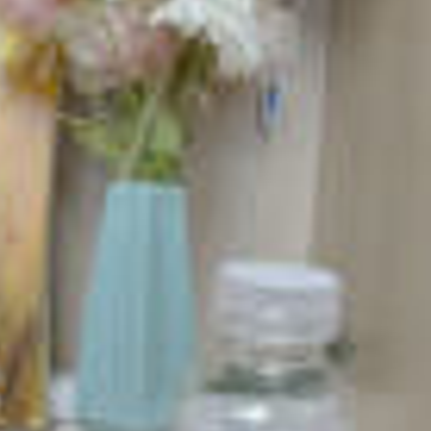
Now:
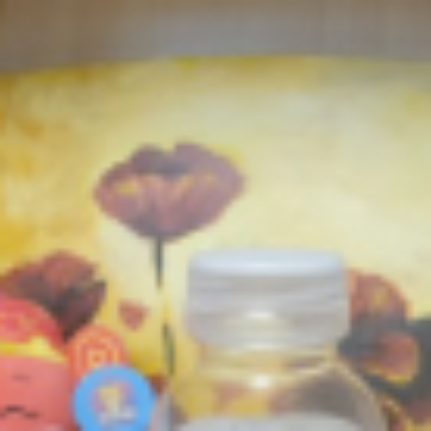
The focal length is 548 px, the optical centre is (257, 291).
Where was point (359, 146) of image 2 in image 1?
out of view
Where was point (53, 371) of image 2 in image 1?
out of view
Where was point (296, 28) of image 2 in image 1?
out of view
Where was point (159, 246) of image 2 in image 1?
out of view
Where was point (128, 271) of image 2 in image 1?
out of view
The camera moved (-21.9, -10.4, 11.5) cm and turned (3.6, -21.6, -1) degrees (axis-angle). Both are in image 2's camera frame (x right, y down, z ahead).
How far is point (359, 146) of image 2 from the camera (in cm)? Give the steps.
In image 1: out of view, so can't triangulate
Depth by eye ≈ 35.9 cm
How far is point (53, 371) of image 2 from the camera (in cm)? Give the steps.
In image 1: out of view, so can't triangulate
Depth by eye ≈ 30.9 cm
